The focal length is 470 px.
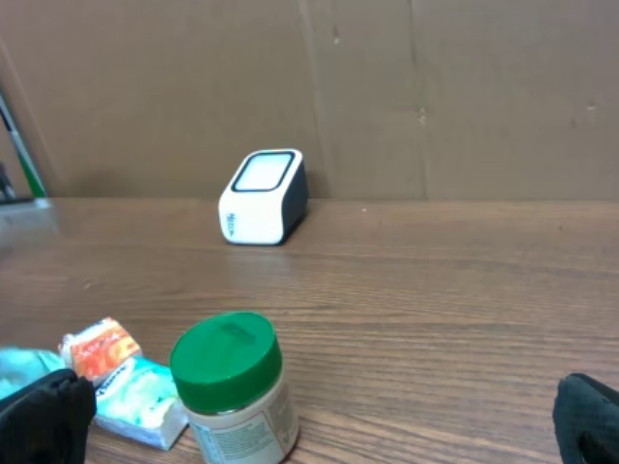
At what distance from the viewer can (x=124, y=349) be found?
15.75 inches

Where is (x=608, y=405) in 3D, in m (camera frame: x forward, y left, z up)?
(0.078, -0.052, -0.030)

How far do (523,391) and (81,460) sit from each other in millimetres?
303

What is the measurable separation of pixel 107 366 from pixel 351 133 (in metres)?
0.418

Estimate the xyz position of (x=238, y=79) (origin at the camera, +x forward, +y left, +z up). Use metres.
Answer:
(0.684, 0.102, 0.222)

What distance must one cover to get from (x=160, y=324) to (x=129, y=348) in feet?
0.246

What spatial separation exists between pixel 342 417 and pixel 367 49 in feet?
1.455

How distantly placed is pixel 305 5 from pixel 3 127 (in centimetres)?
75.2

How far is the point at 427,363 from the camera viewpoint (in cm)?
35.8

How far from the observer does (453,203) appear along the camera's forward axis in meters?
0.611

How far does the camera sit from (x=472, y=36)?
523 mm

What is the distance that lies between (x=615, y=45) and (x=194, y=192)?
645 mm

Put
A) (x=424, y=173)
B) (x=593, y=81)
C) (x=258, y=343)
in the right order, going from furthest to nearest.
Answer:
(x=424, y=173)
(x=593, y=81)
(x=258, y=343)

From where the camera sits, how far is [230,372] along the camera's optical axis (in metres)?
0.266

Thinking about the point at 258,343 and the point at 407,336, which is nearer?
the point at 258,343

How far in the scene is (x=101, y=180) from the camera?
922mm

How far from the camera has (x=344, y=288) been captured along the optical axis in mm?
474

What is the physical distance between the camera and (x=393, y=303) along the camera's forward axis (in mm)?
436

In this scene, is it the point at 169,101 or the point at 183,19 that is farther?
the point at 169,101

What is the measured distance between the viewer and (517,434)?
11.36 inches

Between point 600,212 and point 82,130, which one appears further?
point 82,130

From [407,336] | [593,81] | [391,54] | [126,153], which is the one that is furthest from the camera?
[126,153]

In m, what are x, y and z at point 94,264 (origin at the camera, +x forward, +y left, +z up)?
(0.636, 0.285, -0.043)
